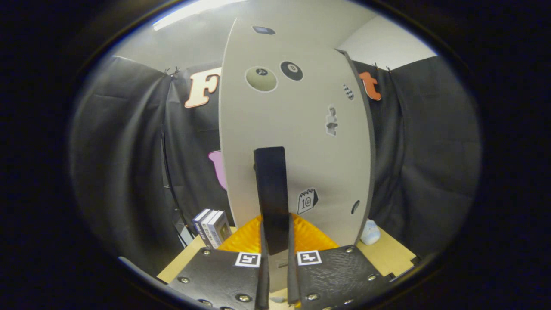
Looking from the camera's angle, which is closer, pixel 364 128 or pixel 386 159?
pixel 364 128

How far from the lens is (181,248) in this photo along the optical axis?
0.626m

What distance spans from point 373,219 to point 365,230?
19.33 inches

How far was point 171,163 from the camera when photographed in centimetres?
69.2

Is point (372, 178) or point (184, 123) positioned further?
point (184, 123)

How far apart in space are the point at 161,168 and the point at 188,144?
0.841 feet

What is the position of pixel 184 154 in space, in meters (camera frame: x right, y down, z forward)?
(-0.570, -0.041, 0.717)

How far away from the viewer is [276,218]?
13.8 centimetres

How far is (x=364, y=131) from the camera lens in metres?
0.287

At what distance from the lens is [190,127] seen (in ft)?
2.317

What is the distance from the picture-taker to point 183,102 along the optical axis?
2.225 ft

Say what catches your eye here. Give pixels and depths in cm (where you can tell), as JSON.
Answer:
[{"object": "black upright handle", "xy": [270, 185], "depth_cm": 13.6}, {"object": "white cabinet door", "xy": [297, 142]}, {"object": "wooden table", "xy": [387, 254]}]

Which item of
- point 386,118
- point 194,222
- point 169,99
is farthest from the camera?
point 386,118

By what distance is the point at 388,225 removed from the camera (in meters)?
0.893

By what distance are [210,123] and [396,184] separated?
1424 mm

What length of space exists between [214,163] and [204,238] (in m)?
0.472

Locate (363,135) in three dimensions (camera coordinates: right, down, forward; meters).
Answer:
(0.196, -0.067, 0.283)

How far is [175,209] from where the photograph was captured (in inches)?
27.71
